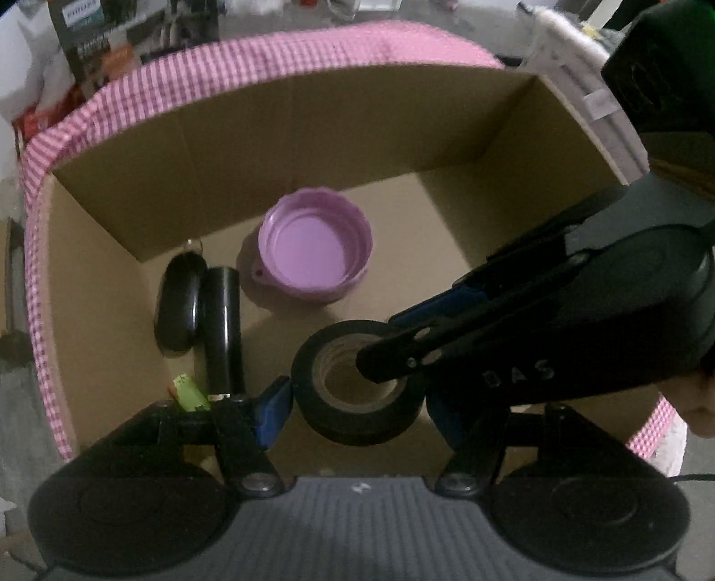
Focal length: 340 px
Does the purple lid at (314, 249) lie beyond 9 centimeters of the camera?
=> yes
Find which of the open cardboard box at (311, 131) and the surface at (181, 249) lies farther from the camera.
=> surface at (181, 249)
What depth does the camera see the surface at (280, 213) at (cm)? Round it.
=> 21
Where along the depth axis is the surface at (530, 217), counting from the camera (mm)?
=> 252
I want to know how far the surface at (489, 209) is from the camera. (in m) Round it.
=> 0.27
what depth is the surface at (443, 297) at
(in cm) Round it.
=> 14
